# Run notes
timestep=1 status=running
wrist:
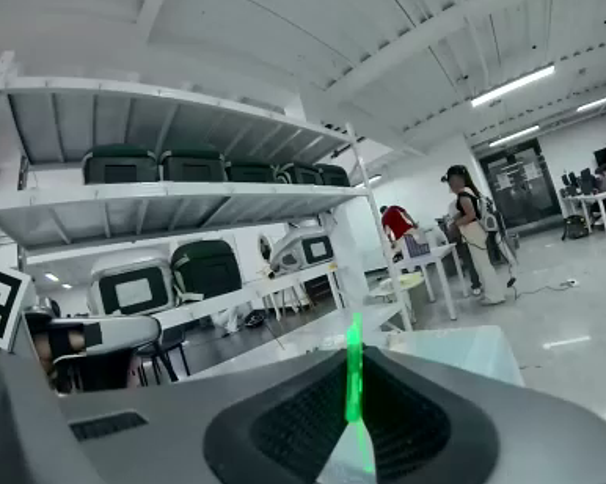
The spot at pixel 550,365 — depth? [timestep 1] 3 ft
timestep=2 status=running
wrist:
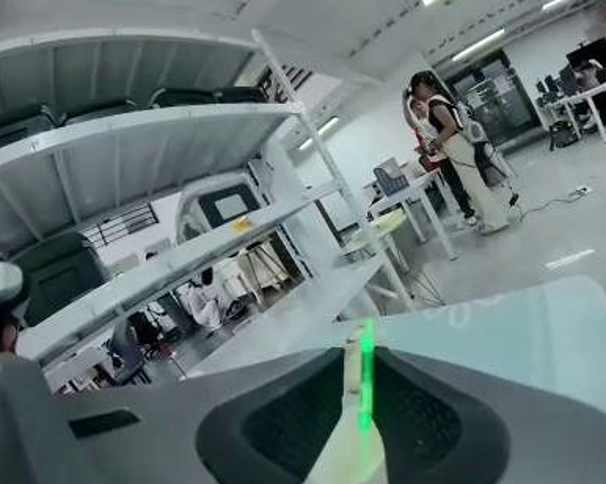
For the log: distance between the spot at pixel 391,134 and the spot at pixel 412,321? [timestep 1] 10 ft
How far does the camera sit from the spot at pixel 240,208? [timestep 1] 4 ft
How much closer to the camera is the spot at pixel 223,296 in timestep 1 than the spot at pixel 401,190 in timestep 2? 4 ft
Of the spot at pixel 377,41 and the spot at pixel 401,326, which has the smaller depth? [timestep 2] The spot at pixel 401,326
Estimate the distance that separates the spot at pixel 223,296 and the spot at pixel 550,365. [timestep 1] 6 ft
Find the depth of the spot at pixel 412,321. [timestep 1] 8 ft
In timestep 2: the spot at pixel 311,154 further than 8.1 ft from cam Yes
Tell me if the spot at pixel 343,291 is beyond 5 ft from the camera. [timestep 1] Yes
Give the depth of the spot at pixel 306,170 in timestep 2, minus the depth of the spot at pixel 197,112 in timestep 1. 11 ft
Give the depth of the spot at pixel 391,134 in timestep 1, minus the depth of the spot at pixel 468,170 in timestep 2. 6 ft
